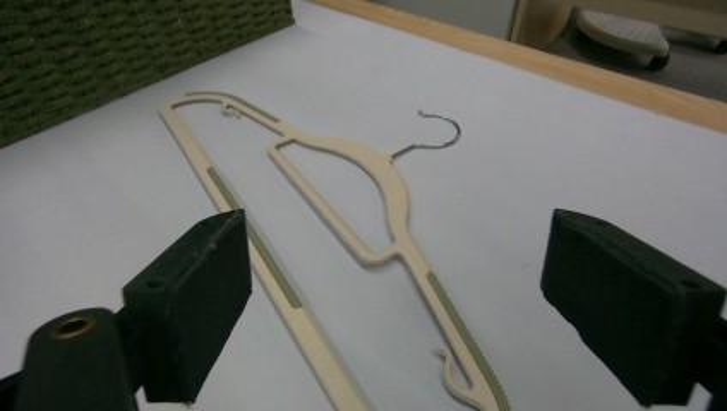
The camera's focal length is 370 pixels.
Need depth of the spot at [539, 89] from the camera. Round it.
36 centimeters from the camera.
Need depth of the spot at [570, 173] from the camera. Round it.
28 centimeters from the camera.
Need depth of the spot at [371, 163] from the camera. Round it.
29 centimeters from the camera.
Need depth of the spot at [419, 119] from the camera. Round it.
34 centimeters from the camera.
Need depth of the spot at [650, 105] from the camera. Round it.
37 centimeters from the camera.
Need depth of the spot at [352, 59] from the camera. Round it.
42 centimeters from the camera.
